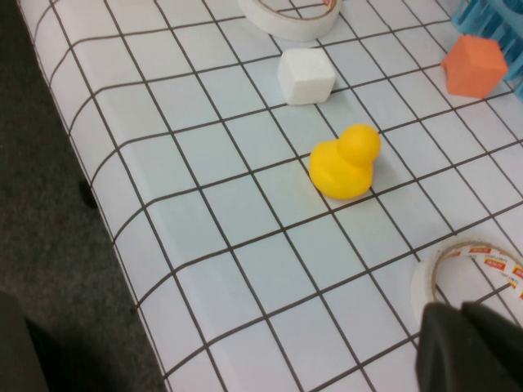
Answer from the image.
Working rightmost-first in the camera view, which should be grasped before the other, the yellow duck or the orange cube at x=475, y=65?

the orange cube

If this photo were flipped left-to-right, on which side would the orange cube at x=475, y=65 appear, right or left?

left

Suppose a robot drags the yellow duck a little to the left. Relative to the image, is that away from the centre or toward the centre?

toward the centre

